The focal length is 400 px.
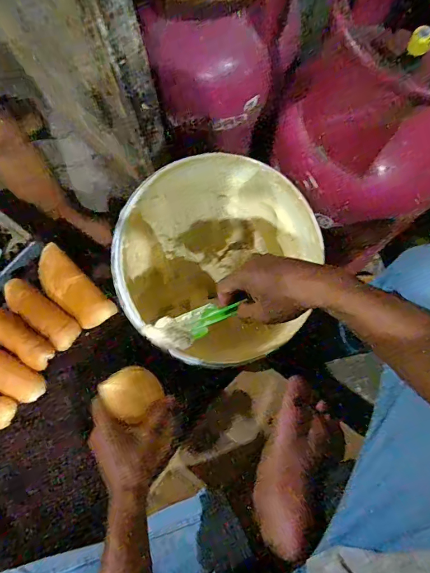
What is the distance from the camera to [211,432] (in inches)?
23.26

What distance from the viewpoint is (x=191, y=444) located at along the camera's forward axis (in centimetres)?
58.7

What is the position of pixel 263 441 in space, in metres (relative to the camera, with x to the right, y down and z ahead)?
(0.070, 0.225, 0.561)

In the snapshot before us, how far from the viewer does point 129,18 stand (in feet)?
1.621

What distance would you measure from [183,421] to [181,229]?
310mm

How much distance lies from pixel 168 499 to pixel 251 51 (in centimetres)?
68.0

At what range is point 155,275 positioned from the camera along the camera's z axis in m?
0.689

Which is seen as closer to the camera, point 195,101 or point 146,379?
point 146,379

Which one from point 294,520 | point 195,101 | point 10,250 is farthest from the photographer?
point 10,250

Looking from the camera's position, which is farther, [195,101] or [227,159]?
[195,101]

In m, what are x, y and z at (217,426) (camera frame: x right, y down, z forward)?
(0.004, 0.213, 0.594)

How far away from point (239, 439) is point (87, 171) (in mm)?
821

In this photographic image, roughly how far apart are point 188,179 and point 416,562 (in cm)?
54.6

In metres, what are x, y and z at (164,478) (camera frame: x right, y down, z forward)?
(-0.073, 0.278, 0.561)

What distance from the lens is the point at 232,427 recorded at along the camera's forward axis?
23.11 inches

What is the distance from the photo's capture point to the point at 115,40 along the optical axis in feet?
1.651

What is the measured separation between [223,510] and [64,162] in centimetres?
91.2

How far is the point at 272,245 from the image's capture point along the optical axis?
671 millimetres

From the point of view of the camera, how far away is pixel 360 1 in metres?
0.524

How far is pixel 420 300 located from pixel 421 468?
237 mm

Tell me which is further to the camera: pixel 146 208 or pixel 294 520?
pixel 146 208

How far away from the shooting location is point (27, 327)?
0.627 metres

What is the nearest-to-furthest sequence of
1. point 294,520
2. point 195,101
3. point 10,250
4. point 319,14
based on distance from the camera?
point 294,520 < point 319,14 < point 195,101 < point 10,250
